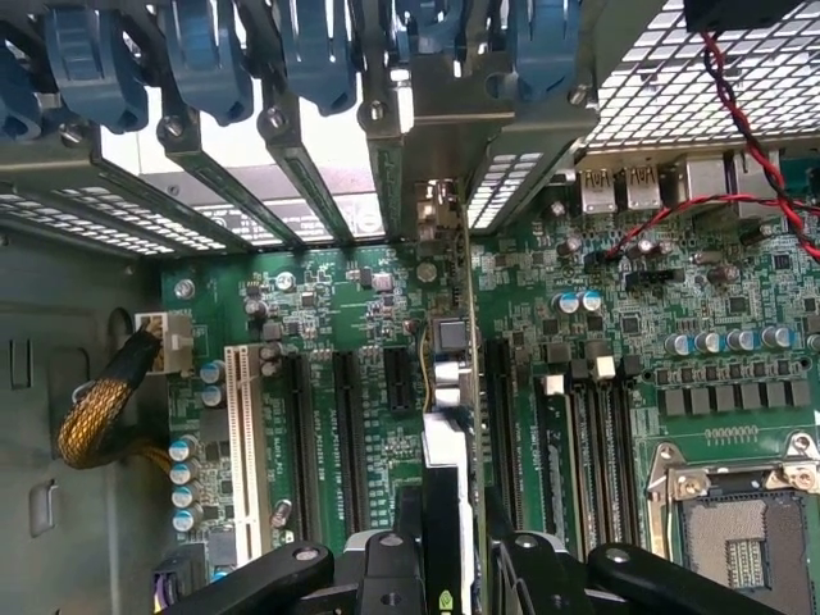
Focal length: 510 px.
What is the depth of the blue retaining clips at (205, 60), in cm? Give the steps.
Physical size ≈ 1.2 cm
Edge pixels: (173, 69), (241, 52)
Apparent size = √((241 − 173)² + (69 − 52)²) = 70 px
Distance from the camera = focal length × physical size / apparent size = 510 × 1.2 / 70 = 8.7 cm
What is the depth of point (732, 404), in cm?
20.3
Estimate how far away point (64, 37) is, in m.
0.085
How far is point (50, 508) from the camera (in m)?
0.148
